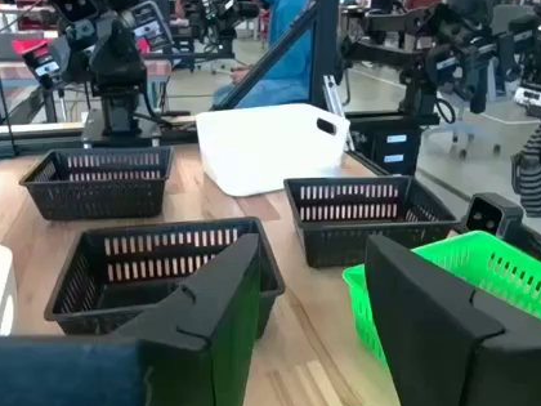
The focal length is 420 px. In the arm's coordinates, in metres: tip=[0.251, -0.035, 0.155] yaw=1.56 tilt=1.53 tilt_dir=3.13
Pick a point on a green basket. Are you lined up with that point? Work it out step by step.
Green basket: pixel (473, 255)
Spot straight below the gripper: below the image
Error right in the image ≈ 0.157 m
Error up in the image ≈ 0.217 m
Image right, in the arm's axes = (cos(yaw), sin(yaw)) = (cos(1.56), sin(1.56)) = (0.011, 1.000)
Image up, in the arm's axes = (-sin(yaw), cos(yaw)) = (-1.000, 0.011)
Move = error right × image right + error up × image up = 0.157 × (0.011, 1.000) + 0.217 × (-1.000, 0.011) = (-0.215, 0.159) m
New position = tip + move = (0.251, -0.035) + (-0.215, 0.159) = (0.036, 0.124) m
Distance to move = √((-0.215)² + 0.159²) = 0.267 m
Lined up (within 0.02 m)? 0.267 ≥ 0.02, so no
